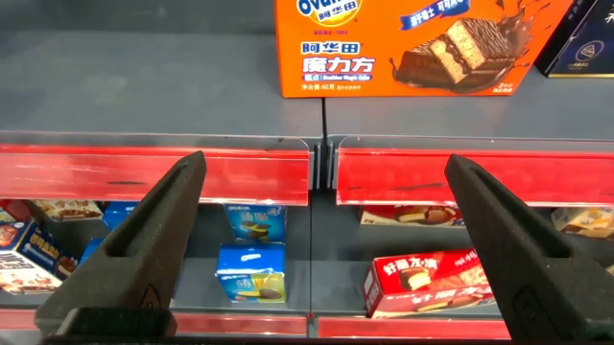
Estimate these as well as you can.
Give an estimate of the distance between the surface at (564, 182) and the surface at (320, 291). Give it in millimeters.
about 419 mm
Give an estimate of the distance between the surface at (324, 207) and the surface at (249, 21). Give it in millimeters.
about 412 mm
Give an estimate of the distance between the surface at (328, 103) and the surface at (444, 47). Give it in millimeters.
about 85 mm
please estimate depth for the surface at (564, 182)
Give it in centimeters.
about 21.2 cm
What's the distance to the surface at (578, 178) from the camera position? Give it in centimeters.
about 21.0 cm
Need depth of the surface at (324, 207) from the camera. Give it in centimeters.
about 64.1 cm
